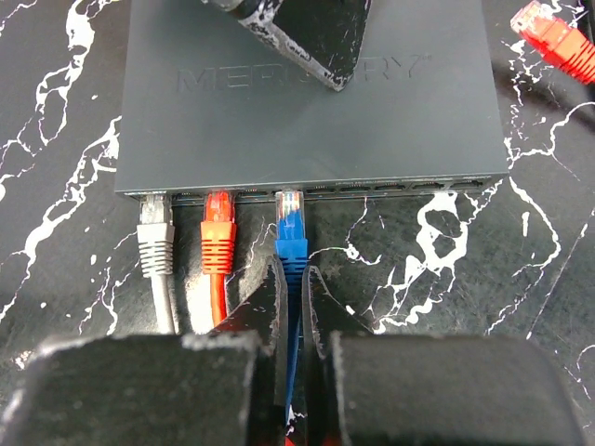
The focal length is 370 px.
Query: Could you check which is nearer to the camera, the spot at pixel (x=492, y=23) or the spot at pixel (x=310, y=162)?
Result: The spot at pixel (x=310, y=162)
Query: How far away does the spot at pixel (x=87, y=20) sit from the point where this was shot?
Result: 0.20 m
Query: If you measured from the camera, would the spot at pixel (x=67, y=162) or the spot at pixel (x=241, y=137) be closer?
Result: The spot at pixel (x=241, y=137)
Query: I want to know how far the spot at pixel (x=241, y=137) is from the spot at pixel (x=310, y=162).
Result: 0.03 m
